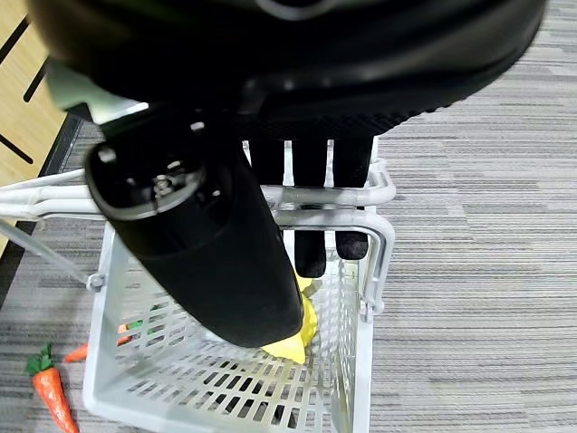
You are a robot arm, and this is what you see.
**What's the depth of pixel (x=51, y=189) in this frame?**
17.1 cm

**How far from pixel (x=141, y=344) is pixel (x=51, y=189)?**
21.9 cm

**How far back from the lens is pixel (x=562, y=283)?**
65.3 cm

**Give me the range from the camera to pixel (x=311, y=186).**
12.5 cm

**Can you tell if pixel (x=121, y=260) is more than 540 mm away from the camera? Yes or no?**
No

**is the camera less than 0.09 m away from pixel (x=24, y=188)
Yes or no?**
No

